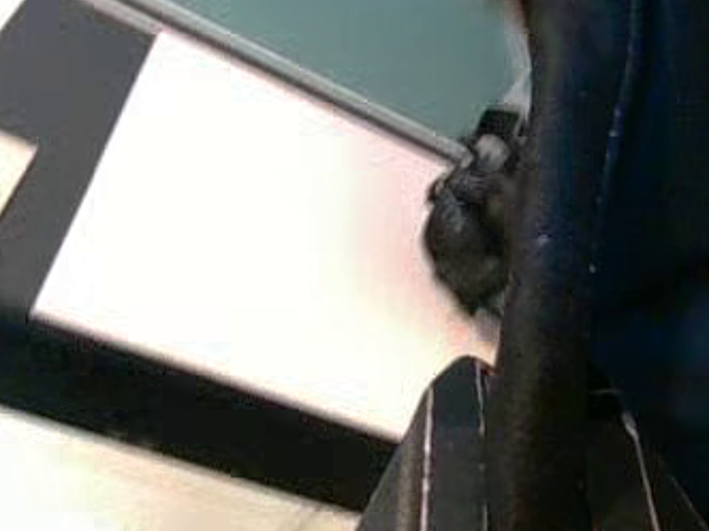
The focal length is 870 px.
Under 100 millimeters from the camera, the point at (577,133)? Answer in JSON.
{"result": true}
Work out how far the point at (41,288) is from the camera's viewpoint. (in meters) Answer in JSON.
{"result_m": 1.023}
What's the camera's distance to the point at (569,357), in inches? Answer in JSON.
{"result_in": 2.9}
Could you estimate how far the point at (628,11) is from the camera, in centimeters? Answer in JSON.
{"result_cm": 8.3}
